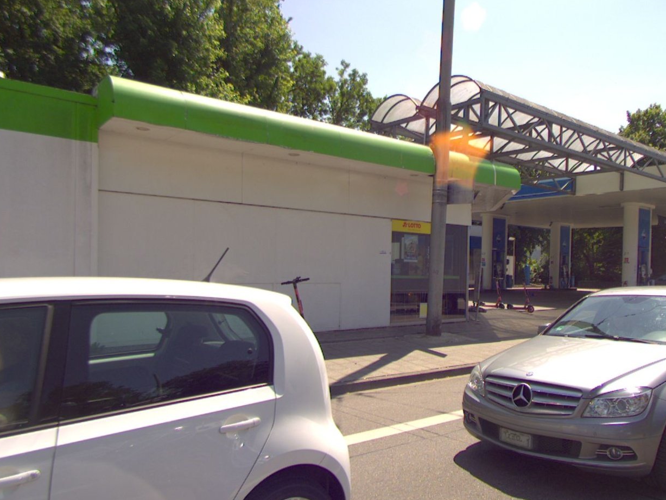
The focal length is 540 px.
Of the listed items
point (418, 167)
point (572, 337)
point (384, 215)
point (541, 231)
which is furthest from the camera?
point (541, 231)

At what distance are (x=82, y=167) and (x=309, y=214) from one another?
4.16 meters

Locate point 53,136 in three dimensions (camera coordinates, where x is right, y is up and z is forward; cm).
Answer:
(-402, 157, 822)

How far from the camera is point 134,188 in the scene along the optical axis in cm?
907

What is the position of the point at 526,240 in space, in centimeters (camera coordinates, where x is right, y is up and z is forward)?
(1867, 91, 5060)

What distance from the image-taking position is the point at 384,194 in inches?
475

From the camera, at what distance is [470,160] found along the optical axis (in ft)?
39.7

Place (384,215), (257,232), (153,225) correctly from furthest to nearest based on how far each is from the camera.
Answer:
1. (384,215)
2. (257,232)
3. (153,225)

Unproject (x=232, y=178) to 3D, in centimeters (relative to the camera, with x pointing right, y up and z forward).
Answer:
(-182, 124, 1005)

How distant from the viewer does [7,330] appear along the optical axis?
86.6 inches

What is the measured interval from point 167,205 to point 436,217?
5358mm

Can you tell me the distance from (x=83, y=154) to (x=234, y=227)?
2.71 metres

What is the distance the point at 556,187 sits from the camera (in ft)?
74.3

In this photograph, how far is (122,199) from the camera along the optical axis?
9.00 m

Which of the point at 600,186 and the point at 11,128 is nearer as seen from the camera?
the point at 11,128

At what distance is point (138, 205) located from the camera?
913 cm

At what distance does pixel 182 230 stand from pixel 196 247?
0.37 m

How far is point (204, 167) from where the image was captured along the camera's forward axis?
9742 mm

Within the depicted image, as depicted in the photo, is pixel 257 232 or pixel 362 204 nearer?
pixel 257 232

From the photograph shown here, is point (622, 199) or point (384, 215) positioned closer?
point (384, 215)

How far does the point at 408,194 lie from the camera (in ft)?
41.0

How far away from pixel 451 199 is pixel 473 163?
1.24 meters

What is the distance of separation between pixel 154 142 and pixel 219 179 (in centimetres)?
121
